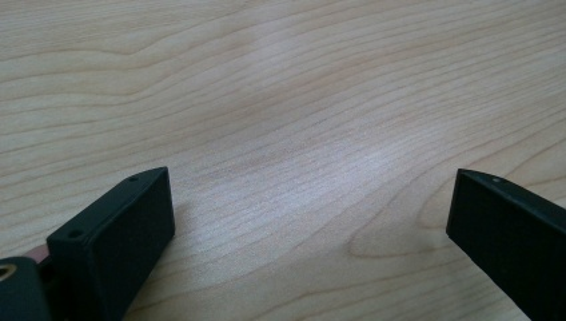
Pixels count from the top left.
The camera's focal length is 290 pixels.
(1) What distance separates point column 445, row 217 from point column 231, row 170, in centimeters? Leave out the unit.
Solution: 8.1
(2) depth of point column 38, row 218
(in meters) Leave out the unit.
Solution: 0.097
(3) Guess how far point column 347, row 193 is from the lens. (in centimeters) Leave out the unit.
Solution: 10.8
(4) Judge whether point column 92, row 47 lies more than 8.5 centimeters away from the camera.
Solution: yes
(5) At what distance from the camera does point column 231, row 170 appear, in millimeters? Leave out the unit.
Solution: 109
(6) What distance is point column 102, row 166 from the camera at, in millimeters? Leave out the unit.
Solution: 107
